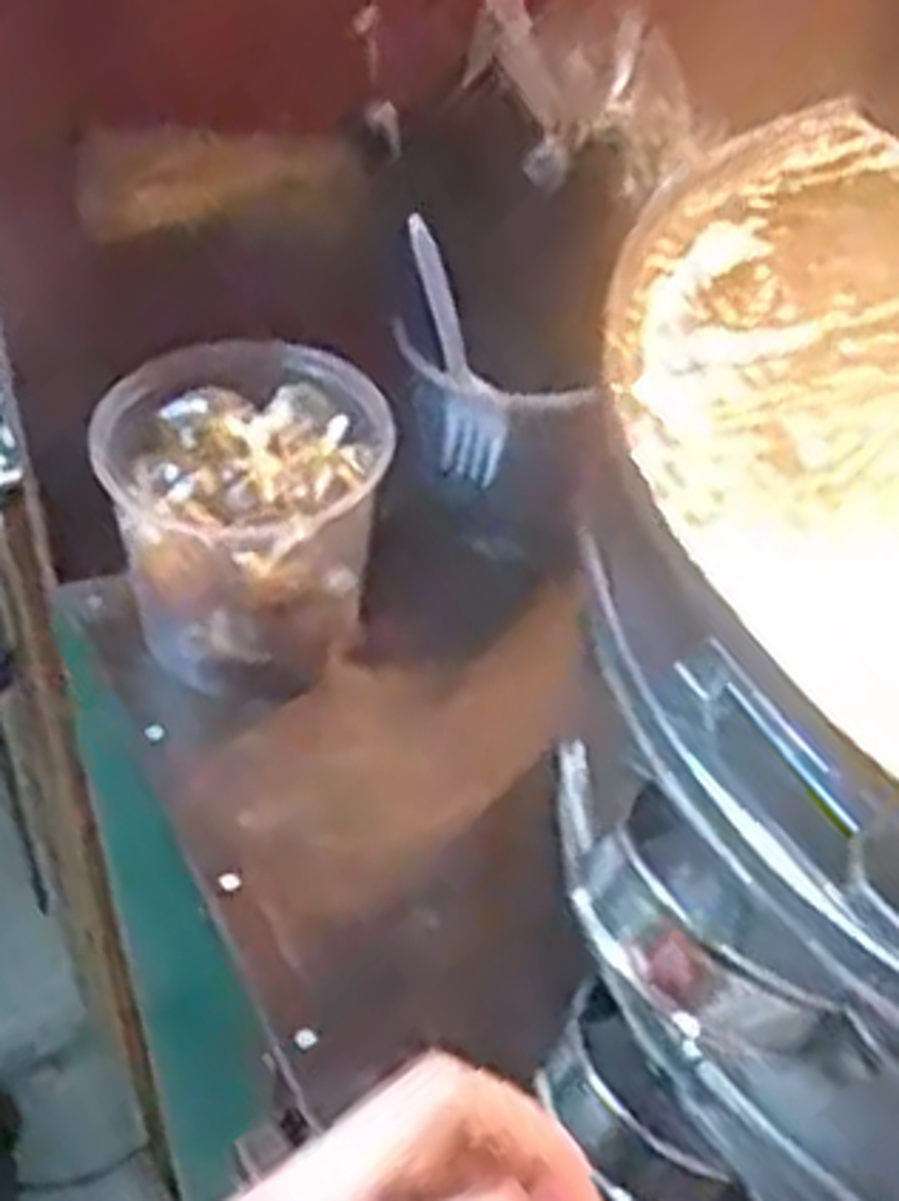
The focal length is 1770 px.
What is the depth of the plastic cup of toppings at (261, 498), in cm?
71.5
